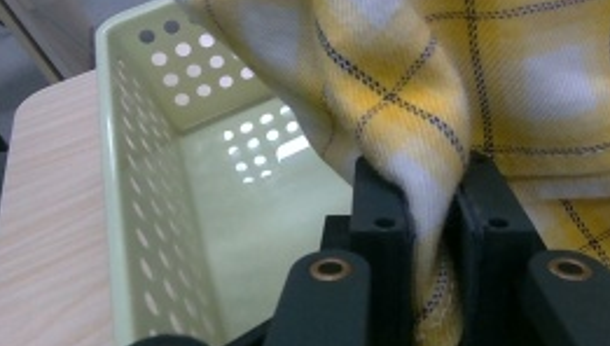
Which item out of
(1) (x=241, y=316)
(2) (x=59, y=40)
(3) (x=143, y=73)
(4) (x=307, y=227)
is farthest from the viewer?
(2) (x=59, y=40)

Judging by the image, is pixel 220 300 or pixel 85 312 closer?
pixel 220 300

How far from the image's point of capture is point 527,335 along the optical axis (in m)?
0.07

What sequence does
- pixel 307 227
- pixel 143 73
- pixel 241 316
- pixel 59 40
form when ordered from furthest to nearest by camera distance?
pixel 59 40
pixel 143 73
pixel 307 227
pixel 241 316

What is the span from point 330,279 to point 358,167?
2.9 centimetres

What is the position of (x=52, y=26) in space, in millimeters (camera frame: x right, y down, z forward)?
(-767, -453, 1669)

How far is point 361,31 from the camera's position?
7.8cm

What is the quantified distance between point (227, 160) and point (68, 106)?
0.542 feet

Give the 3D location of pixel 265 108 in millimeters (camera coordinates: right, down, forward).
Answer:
(-25, -43, 343)

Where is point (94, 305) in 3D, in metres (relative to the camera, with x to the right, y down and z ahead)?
(-0.103, 0.066, 0.274)

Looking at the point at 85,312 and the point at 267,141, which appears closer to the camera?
the point at 85,312

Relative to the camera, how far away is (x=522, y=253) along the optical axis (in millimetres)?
72

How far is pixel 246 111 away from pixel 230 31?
251 millimetres

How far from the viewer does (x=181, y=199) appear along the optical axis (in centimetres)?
27.9

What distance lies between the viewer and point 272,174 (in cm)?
30.0

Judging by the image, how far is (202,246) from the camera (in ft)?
0.90

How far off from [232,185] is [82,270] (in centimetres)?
8.9

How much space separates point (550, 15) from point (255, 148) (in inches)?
9.83

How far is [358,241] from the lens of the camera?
2.92 inches

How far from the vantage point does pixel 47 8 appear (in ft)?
5.02

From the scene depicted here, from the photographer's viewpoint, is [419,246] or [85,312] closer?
[419,246]

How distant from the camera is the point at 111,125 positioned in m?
0.23
